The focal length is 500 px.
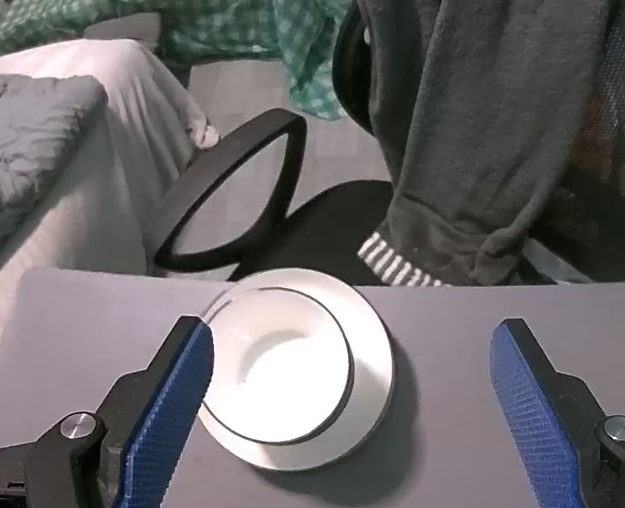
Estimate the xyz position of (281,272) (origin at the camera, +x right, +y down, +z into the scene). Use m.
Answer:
(-0.026, 0.016, 0.426)

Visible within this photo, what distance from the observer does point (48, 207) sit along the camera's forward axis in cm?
88.6

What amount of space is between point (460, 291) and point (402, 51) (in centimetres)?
26.7

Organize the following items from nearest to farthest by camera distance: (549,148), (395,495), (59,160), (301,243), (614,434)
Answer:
1. (614,434)
2. (395,495)
3. (549,148)
4. (301,243)
5. (59,160)

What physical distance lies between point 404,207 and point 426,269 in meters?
0.09

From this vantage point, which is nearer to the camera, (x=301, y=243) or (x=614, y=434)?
(x=614, y=434)

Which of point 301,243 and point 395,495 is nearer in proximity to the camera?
point 395,495

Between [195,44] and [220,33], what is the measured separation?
0.10 metres

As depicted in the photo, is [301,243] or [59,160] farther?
[59,160]

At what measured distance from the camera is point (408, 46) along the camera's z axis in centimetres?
50.6

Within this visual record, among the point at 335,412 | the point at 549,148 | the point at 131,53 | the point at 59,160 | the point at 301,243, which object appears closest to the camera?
the point at 335,412

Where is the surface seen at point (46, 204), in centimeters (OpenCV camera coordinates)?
(-51.7, -8.4, 88.6)

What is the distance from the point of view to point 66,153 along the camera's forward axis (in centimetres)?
89.3

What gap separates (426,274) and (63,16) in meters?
1.41

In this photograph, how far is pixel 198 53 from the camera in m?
1.51

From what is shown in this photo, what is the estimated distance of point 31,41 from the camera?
1415 millimetres

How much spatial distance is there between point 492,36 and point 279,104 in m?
1.05

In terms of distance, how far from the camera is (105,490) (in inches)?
2.68

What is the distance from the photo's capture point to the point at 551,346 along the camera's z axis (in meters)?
0.39

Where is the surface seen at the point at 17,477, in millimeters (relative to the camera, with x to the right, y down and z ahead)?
(-51, 39, 70)

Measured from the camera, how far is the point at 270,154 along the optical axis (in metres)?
1.35

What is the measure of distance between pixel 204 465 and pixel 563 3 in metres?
0.51

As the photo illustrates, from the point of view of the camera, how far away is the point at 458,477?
14.60 inches
